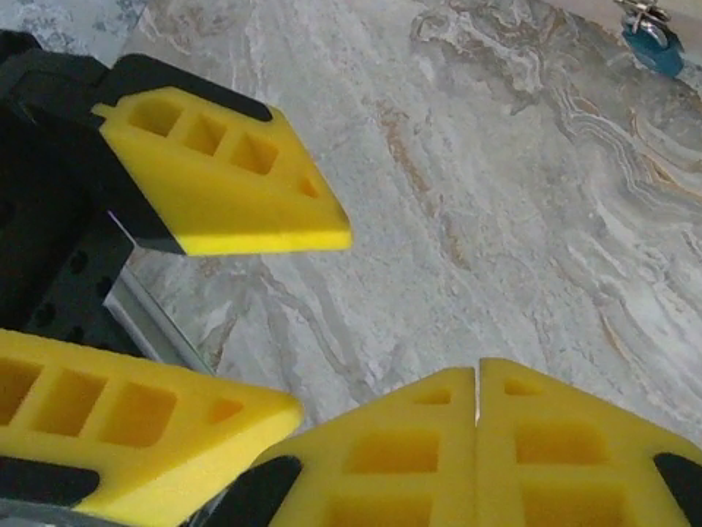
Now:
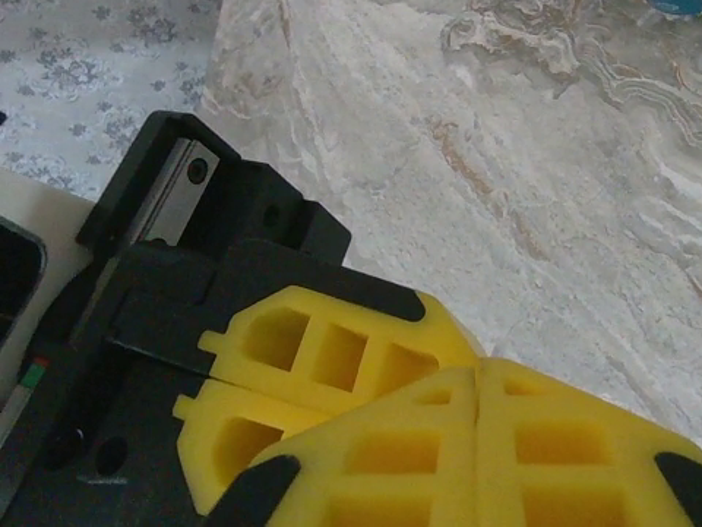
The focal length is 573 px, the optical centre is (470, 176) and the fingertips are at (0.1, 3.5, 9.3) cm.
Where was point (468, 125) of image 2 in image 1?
[420, 118]
